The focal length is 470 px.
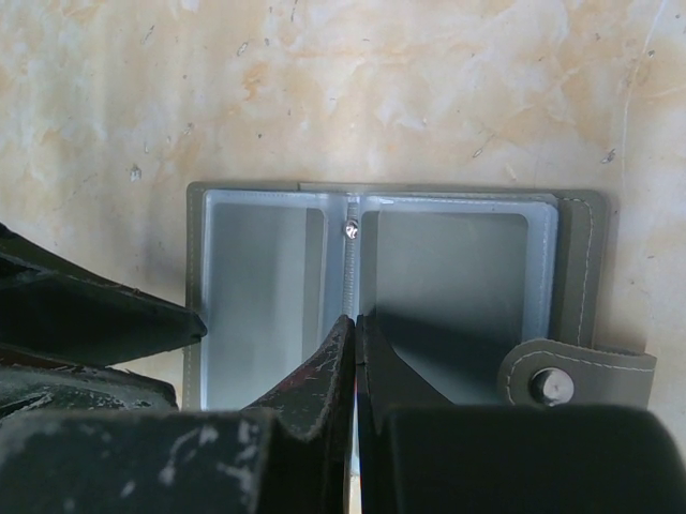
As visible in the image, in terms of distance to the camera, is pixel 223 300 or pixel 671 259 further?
pixel 223 300

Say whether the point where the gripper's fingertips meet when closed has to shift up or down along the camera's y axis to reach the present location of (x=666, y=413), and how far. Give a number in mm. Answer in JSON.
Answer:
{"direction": "down", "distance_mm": 20}

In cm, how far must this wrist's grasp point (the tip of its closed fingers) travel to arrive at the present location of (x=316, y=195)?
4.9

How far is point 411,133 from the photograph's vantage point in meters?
0.151

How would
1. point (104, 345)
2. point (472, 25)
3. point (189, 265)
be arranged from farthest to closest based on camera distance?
1. point (189, 265)
2. point (104, 345)
3. point (472, 25)

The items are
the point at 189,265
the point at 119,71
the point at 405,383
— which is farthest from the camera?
the point at 119,71

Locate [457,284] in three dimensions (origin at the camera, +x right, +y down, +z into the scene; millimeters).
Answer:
(35, 8, 139)

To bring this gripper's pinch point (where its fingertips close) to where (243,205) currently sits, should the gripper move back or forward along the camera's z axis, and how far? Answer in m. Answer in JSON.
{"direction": "forward", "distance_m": 0.037}

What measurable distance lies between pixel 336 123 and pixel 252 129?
0.132 ft

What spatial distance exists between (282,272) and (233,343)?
4.1 centimetres

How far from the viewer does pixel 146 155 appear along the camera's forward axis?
0.225 meters

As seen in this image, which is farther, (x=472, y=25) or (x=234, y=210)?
(x=234, y=210)

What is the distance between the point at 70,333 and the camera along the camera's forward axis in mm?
185

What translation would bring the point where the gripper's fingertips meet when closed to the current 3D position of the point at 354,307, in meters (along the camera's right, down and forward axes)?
(-0.001, -0.004, 0.011)

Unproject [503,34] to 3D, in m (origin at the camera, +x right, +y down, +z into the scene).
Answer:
(0.047, -0.066, 0.133)

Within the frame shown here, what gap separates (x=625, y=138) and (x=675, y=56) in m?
0.022

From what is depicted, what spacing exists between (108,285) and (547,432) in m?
0.179

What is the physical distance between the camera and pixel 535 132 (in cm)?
13.0

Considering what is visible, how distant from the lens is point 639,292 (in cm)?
11.7

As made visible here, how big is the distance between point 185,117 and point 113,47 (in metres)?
0.067

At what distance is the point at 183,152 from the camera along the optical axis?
0.211 metres

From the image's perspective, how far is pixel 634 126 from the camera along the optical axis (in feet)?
0.382

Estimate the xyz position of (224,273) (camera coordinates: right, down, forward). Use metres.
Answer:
(-0.049, 0.007, 0.195)

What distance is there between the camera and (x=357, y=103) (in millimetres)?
161

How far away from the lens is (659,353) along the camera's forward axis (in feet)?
0.379

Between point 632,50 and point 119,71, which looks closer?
point 632,50

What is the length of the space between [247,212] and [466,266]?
0.091m
